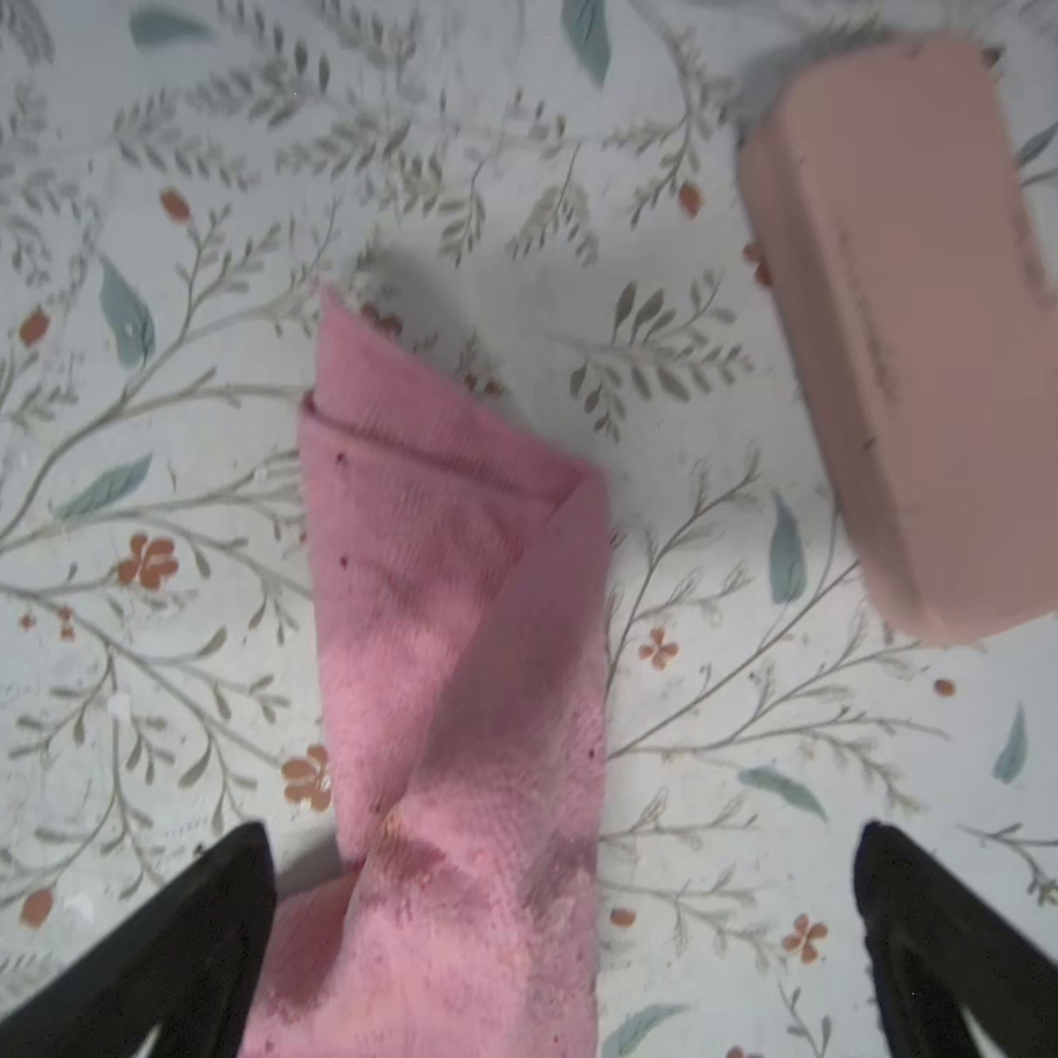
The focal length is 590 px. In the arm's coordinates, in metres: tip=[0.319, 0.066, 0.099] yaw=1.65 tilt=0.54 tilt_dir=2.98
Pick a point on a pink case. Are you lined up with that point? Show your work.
Pink case: pixel (881, 185)
Going straight down, the gripper lands at: (550, 750)
Error right in the picture ≈ 0.095 m
Error up in the picture ≈ 0.144 m
Picture right, in the arm's axes = (cos(yaw), sin(yaw)) = (cos(1.65), sin(1.65)) = (-0.079, 0.997)
Picture up, in the arm's axes = (-sin(yaw), cos(yaw)) = (-0.997, -0.079)
Move = error right × picture right + error up × picture up = 0.095 × (-0.079, 0.997) + 0.144 × (-0.997, -0.079) = (-0.151, 0.083) m
Target = tip + move = (0.319, 0.066) + (-0.151, 0.083) = (0.168, 0.149) m
Distance to move = √((-0.151)² + 0.083²) = 0.172 m
Lined up (within 0.02 m)? 0.172 ≥ 0.02, so no
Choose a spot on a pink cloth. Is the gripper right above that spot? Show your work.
Pink cloth: pixel (440, 957)
Going straight down, the gripper lands at: (550, 750)
Error right in the picture ≈ -0.026 m
Error up in the picture ≈ -0.046 m
Picture right, in the arm's axes = (cos(yaw), sin(yaw)) = (cos(1.65), sin(1.65)) = (-0.079, 0.997)
Picture up, in the arm's axes = (-sin(yaw), cos(yaw)) = (-0.997, -0.079)
Move = error right × picture right + error up × picture up = -0.026 × (-0.079, 0.997) + (-0.046) × (-0.997, -0.079) = (0.048, -0.022) m
Target = tip + move = (0.319, 0.066) + (0.048, -0.022) = (0.367, 0.044) m
Distance to move = √(0.048² + (-0.022)²) = 0.053 m
Lined up (within 0.02 m)? 0.053 ≥ 0.02, so no
